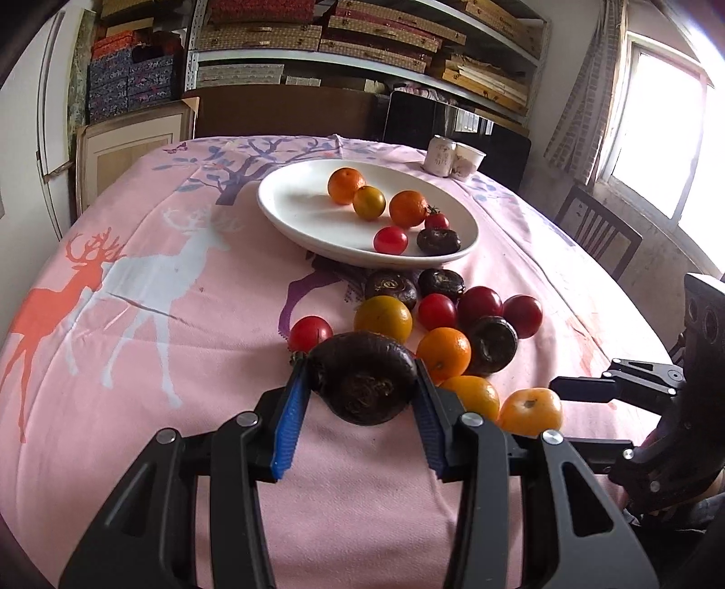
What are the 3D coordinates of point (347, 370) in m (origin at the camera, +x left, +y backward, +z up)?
(0.004, -0.104, -0.028)

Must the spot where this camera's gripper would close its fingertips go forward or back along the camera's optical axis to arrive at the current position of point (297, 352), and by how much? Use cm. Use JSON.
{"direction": "forward", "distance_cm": 2.2}

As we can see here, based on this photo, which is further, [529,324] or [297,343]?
[529,324]

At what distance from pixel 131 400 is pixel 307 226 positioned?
22.8 cm

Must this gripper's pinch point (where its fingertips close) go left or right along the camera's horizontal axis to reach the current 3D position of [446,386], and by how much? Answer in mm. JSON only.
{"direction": "right", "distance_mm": 51}

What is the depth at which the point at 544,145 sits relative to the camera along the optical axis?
1243mm

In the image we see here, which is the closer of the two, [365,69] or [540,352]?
[540,352]

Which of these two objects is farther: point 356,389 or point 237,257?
point 237,257

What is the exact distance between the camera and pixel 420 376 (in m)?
0.11

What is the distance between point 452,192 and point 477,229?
0.826 feet

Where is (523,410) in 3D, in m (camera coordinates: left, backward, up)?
(-0.099, -0.136, -0.067)

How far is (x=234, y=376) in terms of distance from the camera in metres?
0.15

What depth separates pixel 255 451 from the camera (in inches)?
2.61

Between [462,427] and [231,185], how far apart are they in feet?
1.29

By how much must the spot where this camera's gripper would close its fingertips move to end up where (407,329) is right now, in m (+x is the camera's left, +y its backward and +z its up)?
(-0.031, -0.045, 0.015)

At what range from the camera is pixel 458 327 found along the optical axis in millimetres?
207

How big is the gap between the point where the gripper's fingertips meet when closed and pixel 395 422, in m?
0.05

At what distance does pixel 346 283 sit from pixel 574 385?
7.75 inches

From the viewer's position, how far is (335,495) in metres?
0.11

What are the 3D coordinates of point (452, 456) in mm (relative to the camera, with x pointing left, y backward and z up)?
(-26, -66, -44)

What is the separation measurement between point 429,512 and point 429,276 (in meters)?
0.18

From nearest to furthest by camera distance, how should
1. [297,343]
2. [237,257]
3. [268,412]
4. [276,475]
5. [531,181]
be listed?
[276,475] → [268,412] → [297,343] → [237,257] → [531,181]

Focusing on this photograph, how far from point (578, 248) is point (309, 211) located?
20.87 inches

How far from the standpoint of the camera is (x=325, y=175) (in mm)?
366

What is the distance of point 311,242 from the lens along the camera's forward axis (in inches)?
8.47

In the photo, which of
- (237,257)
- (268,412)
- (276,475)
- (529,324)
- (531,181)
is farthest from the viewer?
(531,181)

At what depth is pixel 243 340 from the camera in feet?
0.56
